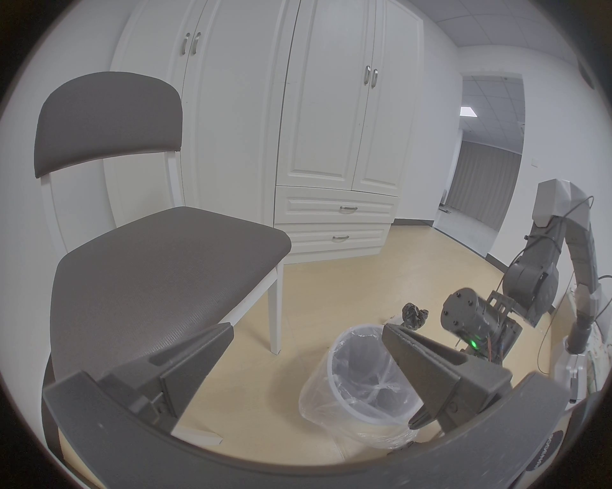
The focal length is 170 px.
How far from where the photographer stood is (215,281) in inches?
6.73

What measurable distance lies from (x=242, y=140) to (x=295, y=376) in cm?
86.0

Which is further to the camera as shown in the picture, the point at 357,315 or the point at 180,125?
the point at 357,315

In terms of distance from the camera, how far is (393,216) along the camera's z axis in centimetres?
102.4

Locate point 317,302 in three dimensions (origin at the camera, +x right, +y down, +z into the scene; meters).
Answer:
(0.053, 0.260, 0.728)

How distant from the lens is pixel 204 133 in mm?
496

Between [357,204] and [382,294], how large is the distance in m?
0.506

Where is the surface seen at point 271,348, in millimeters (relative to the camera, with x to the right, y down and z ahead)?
(-109, 331, 475)

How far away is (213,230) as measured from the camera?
0.275 m

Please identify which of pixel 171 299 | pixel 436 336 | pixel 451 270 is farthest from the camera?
pixel 451 270

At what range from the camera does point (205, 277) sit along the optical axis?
0.174 meters

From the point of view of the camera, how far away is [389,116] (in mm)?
676

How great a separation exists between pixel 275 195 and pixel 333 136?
0.384m

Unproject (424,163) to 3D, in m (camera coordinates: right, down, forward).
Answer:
(1.410, -0.978, 1.576)

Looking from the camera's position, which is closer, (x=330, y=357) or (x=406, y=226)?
(x=330, y=357)

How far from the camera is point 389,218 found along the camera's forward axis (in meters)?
1.018

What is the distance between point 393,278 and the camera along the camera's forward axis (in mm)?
946

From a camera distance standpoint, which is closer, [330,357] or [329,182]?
[330,357]

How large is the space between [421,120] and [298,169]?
5.705 feet

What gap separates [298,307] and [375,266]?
615mm

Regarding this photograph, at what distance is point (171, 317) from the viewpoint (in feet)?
0.389

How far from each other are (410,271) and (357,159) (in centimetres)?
82.6

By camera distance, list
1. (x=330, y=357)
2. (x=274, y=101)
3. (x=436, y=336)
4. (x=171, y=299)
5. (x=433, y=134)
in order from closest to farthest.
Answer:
(x=171, y=299) → (x=330, y=357) → (x=274, y=101) → (x=436, y=336) → (x=433, y=134)
